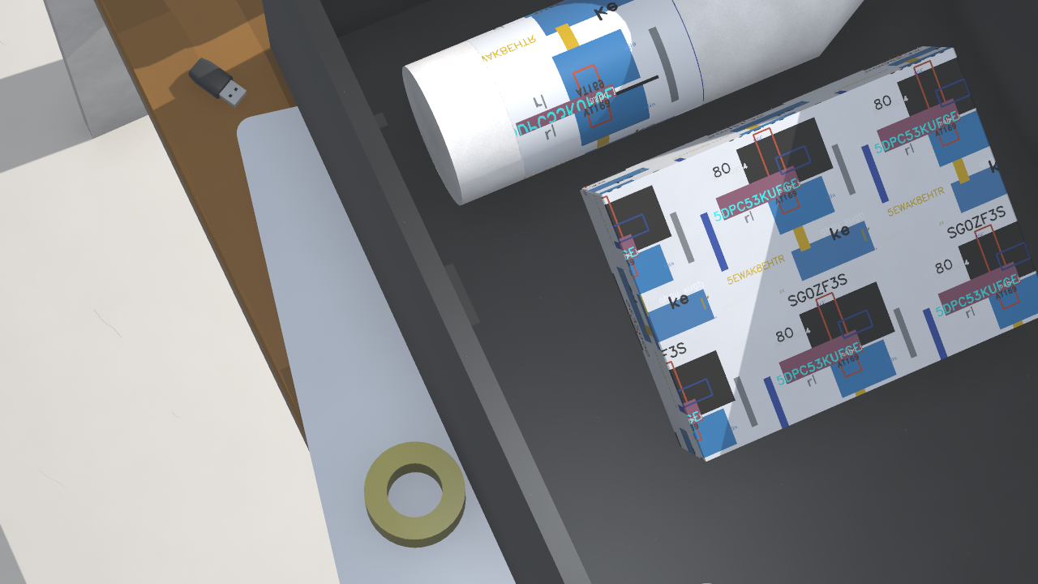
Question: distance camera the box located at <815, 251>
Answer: approximately 1.75 meters

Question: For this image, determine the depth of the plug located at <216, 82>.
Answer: approximately 1.87 meters

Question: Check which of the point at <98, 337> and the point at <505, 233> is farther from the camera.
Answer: the point at <98, 337>

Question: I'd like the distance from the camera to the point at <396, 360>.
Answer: approximately 1.82 meters

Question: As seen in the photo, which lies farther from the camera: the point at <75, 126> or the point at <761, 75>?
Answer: the point at <75, 126>

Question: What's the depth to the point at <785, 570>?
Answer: approximately 1.78 meters

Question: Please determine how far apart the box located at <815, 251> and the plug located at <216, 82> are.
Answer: approximately 0.38 meters

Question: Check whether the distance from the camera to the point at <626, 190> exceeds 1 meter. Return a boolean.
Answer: true

